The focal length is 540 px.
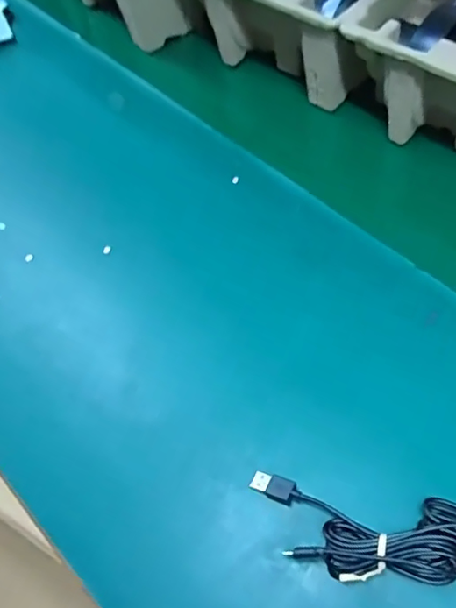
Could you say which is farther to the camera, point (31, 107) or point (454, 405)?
point (31, 107)

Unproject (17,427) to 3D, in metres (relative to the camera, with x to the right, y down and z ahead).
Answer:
(-0.158, 0.095, 0.427)

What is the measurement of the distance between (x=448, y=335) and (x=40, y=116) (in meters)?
0.506

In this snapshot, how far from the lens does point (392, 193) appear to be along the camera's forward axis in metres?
0.576

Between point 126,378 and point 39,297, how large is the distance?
0.125 metres

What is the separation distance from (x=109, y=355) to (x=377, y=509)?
24.8 centimetres

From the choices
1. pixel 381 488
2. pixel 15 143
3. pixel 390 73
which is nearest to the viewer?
pixel 381 488

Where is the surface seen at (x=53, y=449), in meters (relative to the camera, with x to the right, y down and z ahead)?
(-0.128, 0.109, 0.412)

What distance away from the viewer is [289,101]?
60.9cm

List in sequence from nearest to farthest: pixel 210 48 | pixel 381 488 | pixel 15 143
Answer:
1. pixel 381 488
2. pixel 15 143
3. pixel 210 48

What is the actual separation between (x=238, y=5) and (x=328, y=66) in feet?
0.366

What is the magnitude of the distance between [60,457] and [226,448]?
0.399 feet

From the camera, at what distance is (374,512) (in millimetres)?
375

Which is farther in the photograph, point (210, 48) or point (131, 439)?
point (210, 48)

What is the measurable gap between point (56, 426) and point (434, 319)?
31.4 cm

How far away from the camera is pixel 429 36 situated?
459mm

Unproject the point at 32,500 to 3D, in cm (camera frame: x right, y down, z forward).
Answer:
(-13.6, 14.0, 39.3)

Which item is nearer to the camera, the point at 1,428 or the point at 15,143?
the point at 1,428

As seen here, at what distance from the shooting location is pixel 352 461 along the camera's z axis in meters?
0.411

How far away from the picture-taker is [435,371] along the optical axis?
0.428m

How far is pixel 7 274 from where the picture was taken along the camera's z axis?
20.39 inches

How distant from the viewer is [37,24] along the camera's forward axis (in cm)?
71.8

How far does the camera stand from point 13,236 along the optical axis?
541 millimetres
